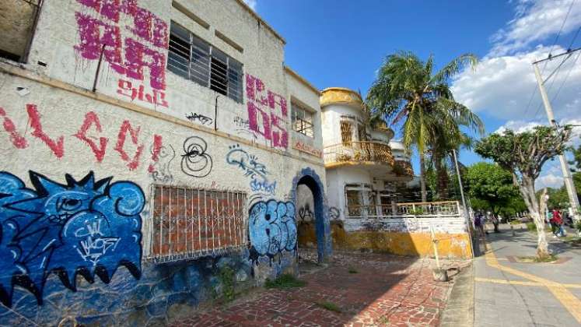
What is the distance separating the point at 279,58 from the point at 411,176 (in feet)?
38.9

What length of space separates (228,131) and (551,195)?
233ft

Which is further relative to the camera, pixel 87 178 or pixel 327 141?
pixel 327 141

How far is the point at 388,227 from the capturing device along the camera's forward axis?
1116 cm

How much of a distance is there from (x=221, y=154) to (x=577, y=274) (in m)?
9.39

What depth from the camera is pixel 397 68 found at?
13.6m

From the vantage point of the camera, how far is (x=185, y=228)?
489 cm

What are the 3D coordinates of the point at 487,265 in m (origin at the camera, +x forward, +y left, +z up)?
(8.25, -6.45, -3.32)

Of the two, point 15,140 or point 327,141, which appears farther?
point 327,141

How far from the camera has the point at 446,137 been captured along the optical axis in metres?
13.1

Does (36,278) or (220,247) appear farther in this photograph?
(220,247)

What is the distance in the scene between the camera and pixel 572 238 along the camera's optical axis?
12672 mm

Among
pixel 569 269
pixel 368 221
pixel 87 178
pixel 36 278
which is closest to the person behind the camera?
pixel 36 278

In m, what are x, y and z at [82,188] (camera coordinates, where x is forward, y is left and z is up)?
(3.69, 3.06, -0.36)

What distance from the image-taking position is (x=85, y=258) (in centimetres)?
359

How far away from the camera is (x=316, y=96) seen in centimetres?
1060

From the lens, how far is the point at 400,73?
43.0ft

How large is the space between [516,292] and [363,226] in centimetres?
659

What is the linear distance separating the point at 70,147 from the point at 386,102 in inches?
539

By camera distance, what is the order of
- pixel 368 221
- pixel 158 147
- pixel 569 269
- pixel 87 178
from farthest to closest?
pixel 368 221, pixel 569 269, pixel 158 147, pixel 87 178

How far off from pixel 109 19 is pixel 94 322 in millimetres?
4936

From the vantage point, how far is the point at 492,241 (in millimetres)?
14867

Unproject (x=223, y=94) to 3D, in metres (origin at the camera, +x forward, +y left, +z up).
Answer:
(6.54, 1.74, 1.79)
